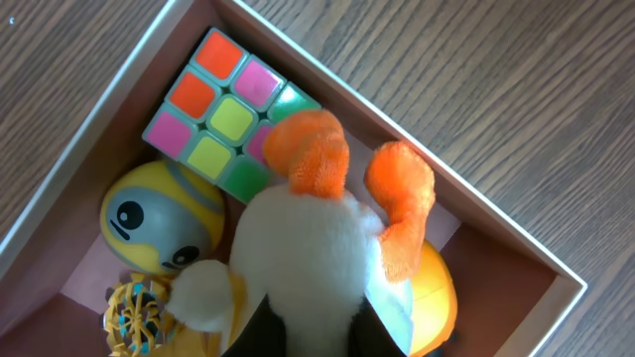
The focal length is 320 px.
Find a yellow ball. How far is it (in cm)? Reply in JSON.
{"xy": [162, 219], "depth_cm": 14.4}
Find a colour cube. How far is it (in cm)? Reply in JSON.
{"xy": [230, 98], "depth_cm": 13.6}
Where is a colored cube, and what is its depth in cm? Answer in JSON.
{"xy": [219, 58], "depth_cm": 13.3}
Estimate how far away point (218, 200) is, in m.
0.16
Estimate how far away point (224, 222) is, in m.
0.17
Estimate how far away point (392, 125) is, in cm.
11.1
